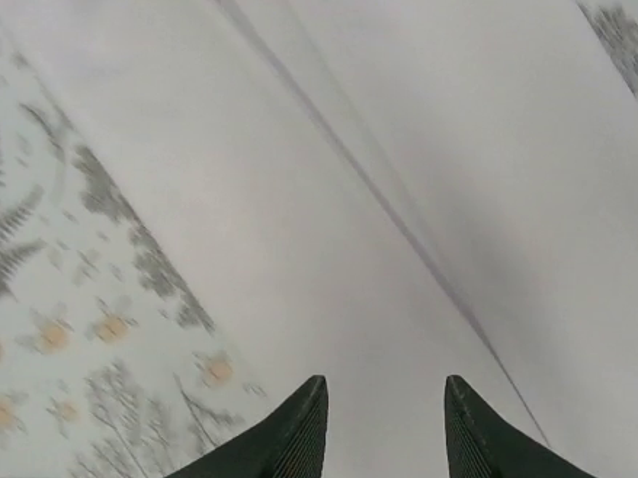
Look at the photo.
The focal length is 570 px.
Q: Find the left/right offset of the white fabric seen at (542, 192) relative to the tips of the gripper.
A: Roughly 7.1 centimeters to the right for the white fabric seen at (542, 192).
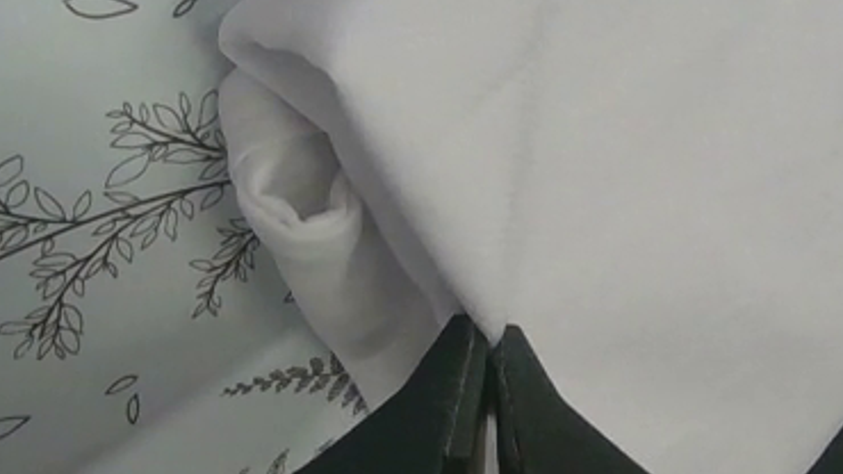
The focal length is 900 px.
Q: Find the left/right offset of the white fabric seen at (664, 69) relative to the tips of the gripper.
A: Roughly 3.3 centimeters to the right for the white fabric seen at (664, 69).
